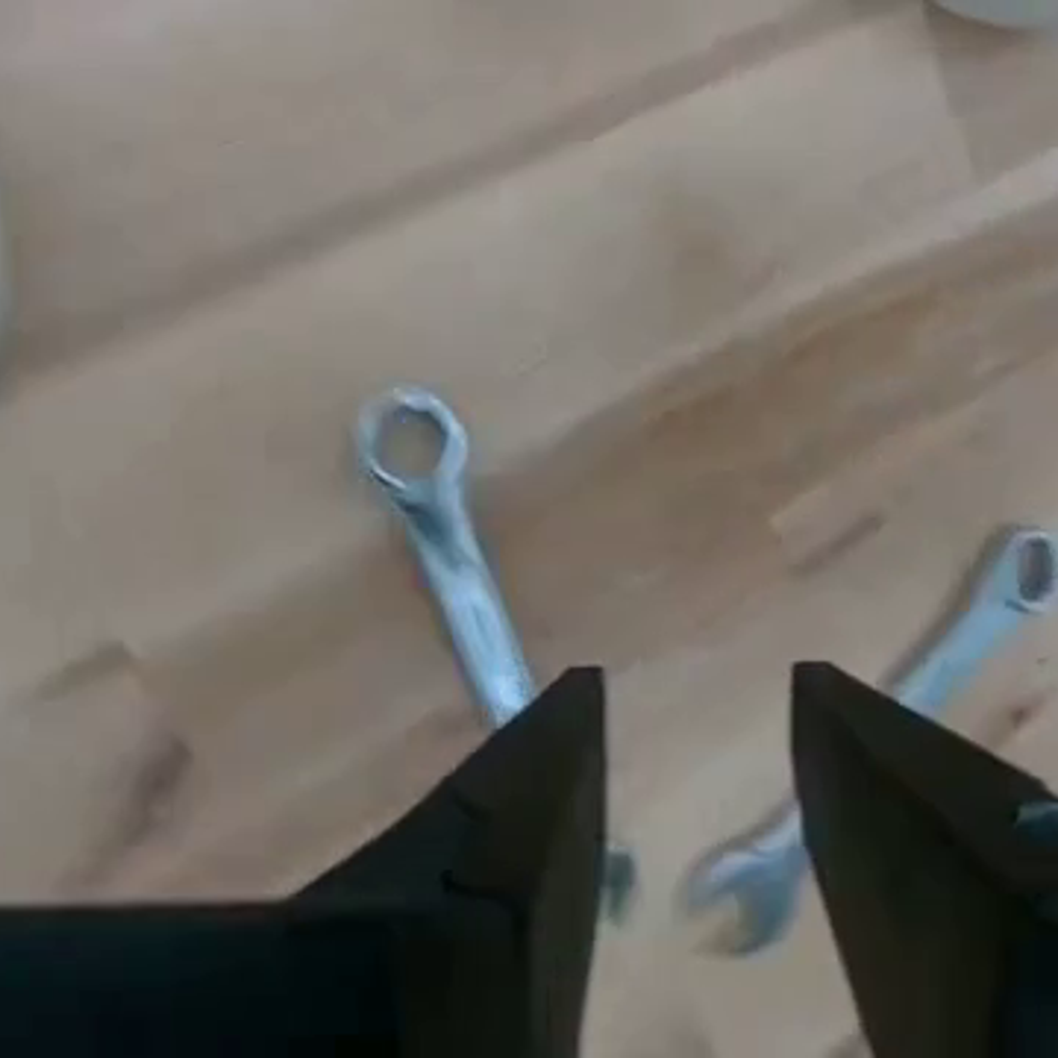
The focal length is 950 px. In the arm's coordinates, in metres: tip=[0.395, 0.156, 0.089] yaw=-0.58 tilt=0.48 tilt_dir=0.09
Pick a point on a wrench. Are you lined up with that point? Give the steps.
Wrench: at (747, 880)
Going straight down, the gripper lands at: (485, 598)
Error right in the image ≈ 0.065 m
Error up in the image ≈ -0.070 m
Image right, in the arm's axes = (cos(yaw), sin(yaw)) = (cos(-0.58), sin(-0.58)) = (0.836, -0.548)
Image up, in the arm's axes = (-sin(yaw), cos(yaw)) = (0.548, 0.836)
Move = error right · image right + error up · image up = 0.065 · (0.836, -0.548) + (-0.070) · (0.548, 0.836) = (0.016, -0.094) m
Target = tip + move = (0.395, 0.156) + (0.016, -0.094) = (0.411, 0.062) m
Distance to move = √(0.016² + (-0.094)²) = 0.095 m
Lined up (within 0.02 m)? 0.095 ≥ 0.02, so no
